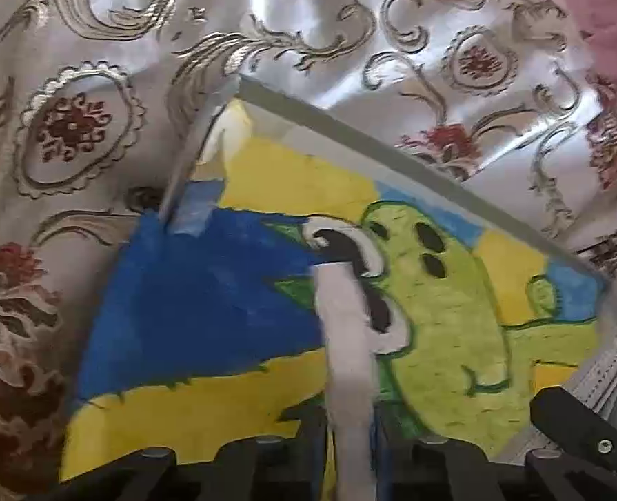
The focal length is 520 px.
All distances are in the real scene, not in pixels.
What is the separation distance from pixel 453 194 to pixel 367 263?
10.1 centimetres

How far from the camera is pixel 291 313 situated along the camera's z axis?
0.229 metres

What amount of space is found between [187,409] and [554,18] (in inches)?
20.06

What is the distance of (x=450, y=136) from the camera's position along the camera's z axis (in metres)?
0.365

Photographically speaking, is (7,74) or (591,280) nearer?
(7,74)

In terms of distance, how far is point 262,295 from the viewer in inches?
9.03

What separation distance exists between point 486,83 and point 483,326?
0.202 meters

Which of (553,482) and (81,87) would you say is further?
(81,87)

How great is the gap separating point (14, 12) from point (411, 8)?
29.2 centimetres

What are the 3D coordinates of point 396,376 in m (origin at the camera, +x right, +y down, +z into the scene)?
(0.044, 0.062, 0.248)

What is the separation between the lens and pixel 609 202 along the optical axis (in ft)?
1.516

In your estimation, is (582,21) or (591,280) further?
(582,21)

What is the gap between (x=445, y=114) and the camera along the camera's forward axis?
1.209ft

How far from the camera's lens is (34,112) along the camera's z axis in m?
0.231

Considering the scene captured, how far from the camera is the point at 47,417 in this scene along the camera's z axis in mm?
176

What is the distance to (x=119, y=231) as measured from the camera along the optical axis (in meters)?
0.246

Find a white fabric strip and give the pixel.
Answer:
(350, 364)

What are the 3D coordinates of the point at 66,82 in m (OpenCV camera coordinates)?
(-0.128, -0.090, 0.240)
